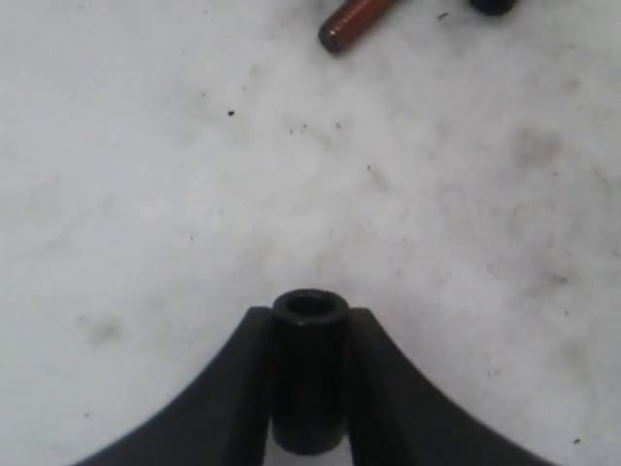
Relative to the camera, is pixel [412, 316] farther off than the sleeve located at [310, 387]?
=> Yep.
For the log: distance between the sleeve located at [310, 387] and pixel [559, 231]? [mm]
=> Around 94 millimetres.
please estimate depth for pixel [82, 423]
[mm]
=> Around 128 millimetres.
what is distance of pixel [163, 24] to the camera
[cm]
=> Around 13.8 centimetres.
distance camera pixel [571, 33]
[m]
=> Around 0.153 metres.
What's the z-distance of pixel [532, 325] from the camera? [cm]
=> Around 14.5 centimetres.
